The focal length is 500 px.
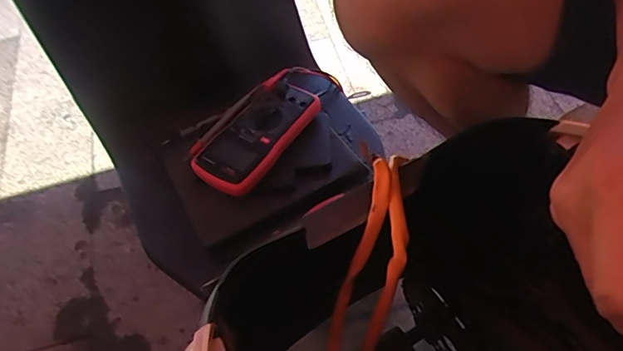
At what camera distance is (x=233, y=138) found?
63.0 cm

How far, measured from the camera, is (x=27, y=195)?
40.30 inches

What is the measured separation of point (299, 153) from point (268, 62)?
405 millimetres

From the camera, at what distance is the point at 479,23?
28.9cm

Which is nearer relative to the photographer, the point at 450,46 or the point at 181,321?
the point at 450,46

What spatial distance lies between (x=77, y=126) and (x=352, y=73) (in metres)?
0.628

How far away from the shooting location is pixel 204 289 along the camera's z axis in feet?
1.892

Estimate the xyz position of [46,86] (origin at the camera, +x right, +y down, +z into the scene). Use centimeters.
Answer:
(-63.0, -21.3, 118.2)

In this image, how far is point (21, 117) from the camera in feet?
3.803

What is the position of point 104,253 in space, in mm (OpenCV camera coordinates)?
(-386, 145, 924)

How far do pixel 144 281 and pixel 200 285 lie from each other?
0.365 m

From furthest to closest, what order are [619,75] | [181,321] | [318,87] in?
[181,321], [318,87], [619,75]

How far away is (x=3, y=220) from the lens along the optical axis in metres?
1.003

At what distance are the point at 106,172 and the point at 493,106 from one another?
83.4 cm

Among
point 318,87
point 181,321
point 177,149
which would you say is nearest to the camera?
point 177,149

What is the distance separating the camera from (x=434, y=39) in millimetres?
306

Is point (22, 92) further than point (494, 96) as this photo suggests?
Yes

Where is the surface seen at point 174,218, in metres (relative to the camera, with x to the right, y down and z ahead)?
(-0.182, 0.057, 0.656)

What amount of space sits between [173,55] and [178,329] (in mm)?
457

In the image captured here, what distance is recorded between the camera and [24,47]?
1291 mm

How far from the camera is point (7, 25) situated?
1.373 m

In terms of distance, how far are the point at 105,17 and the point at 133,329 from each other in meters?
0.535

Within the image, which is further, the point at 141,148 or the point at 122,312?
the point at 122,312
